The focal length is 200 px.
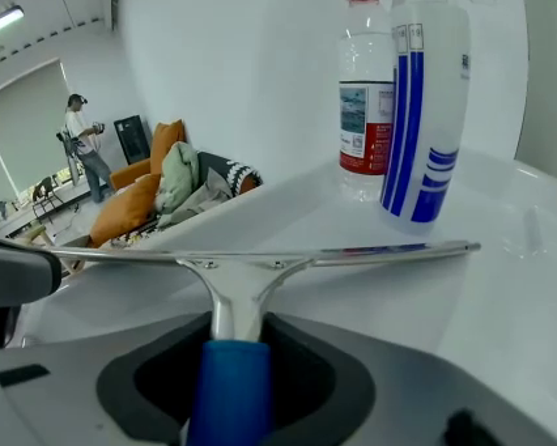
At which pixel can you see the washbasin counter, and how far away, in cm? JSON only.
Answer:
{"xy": [319, 209], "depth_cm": 22.1}

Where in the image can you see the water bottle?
(366,92)

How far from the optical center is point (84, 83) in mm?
1764

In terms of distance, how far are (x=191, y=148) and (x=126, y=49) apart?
106.59 inches

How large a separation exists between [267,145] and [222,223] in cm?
47.0

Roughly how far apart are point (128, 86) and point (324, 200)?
151.64 inches

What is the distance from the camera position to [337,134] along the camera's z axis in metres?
0.39

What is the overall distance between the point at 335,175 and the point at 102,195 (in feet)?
11.35

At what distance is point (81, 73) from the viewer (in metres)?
1.67

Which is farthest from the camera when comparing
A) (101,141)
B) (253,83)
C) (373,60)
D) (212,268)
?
(101,141)

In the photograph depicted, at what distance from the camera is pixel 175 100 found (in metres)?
1.04

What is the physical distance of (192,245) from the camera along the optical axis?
16.1 cm

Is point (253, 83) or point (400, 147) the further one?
point (253, 83)

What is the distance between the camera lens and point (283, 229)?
0.20m

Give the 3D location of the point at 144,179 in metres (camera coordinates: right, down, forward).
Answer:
(-0.779, -0.257, 0.969)

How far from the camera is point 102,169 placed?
82.24 inches

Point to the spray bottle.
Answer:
[425,105]

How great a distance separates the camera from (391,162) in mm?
163

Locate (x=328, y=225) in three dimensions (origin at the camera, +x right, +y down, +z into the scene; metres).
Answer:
(0.049, 0.003, 0.193)

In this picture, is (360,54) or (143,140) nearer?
(360,54)
